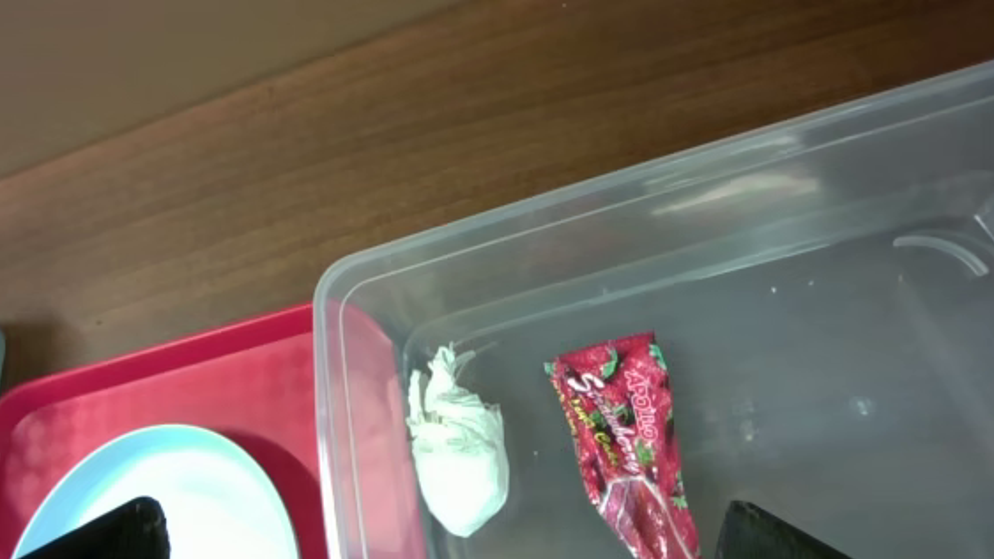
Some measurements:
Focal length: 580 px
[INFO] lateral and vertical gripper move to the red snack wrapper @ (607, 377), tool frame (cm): right by 8.0, down by 7.3
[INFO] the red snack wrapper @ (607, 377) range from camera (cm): 28.2
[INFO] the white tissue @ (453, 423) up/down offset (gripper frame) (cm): down by 8.9
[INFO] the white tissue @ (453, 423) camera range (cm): 27.4
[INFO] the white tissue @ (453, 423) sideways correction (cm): right by 0.4
